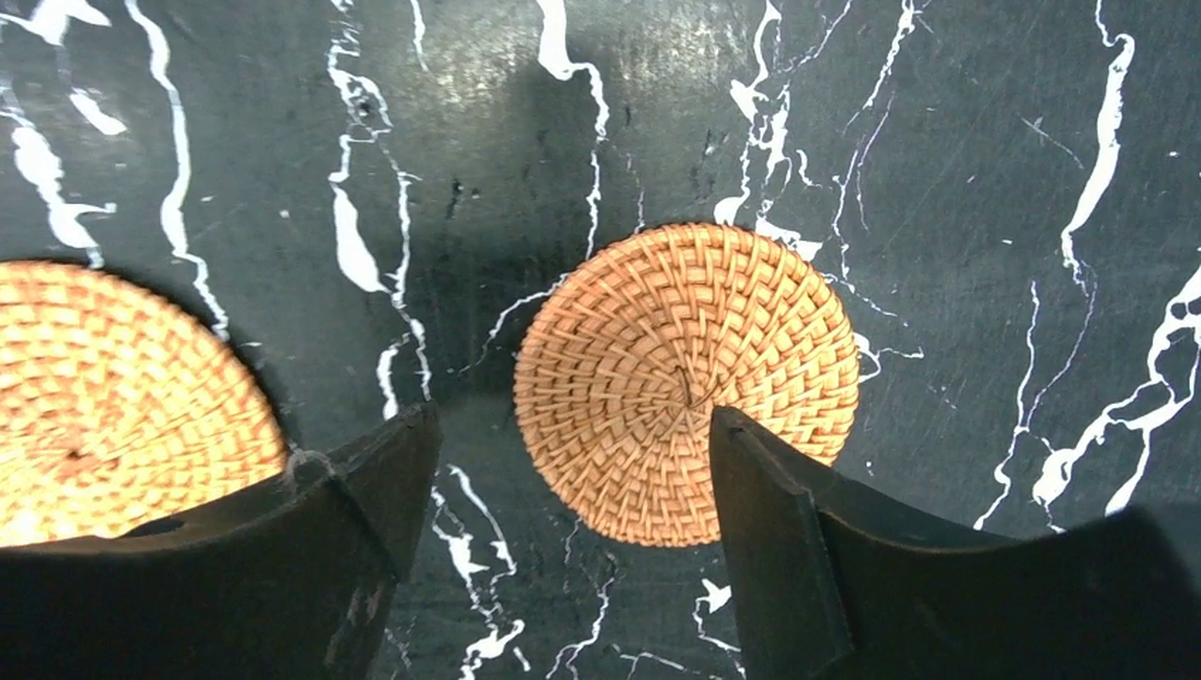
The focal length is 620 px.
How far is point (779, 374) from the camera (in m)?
0.172
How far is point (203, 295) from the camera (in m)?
0.160
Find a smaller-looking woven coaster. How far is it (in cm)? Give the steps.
Location: (694, 322)
Endpoints: (542, 473), (826, 284)
Size in pixels = √((826 - 542)² + (473 - 284)²) = 341 px
Real size ≈ 9.5 cm
Distance = focal length × real size / size in pixels = 620 × 9.5 / 341 = 17.3 cm
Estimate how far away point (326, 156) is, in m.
0.150
